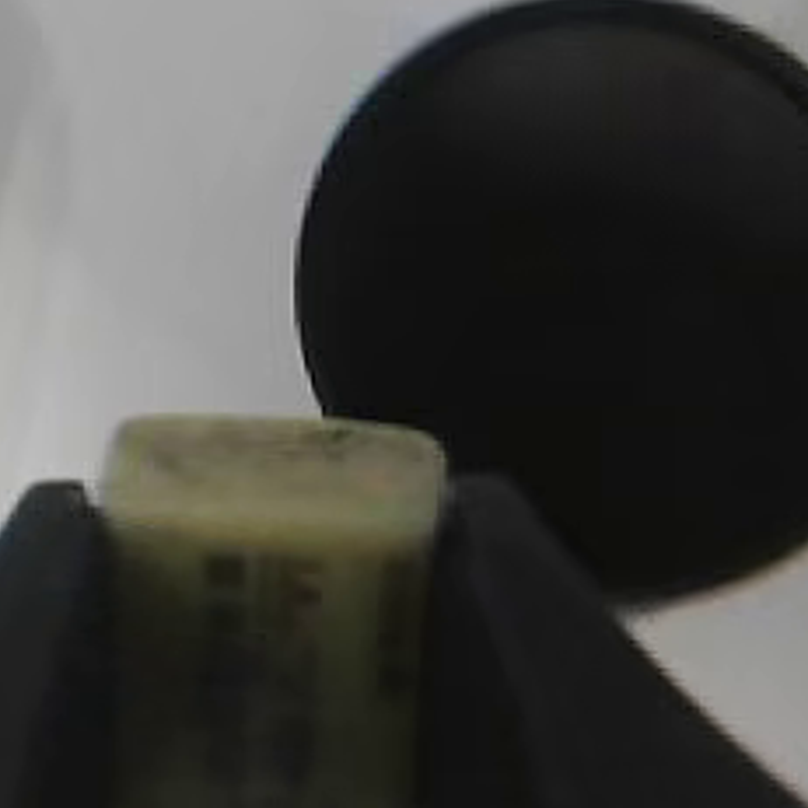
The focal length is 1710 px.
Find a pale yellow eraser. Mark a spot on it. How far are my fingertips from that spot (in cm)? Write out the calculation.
Where the fingertips would meet: pixel (255, 528), depth ≈ 12.1 cm
Pale yellow eraser: pixel (271, 536), depth ≈ 10.5 cm
Ahead = object depth - fingertip depth = 10.5 - 12.1 = -1.6 cm
Right of the fingertips ≈ 0.1 cm
Down from the fingertips ≈ -0.3 cm
Distance = √(ahead² + right² + down²) = √((-1.6)² + 0.1² + (-0.3)²) = 1.6 cm
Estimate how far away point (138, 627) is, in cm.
10.8
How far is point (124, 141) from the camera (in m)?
0.355
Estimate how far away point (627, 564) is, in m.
0.223
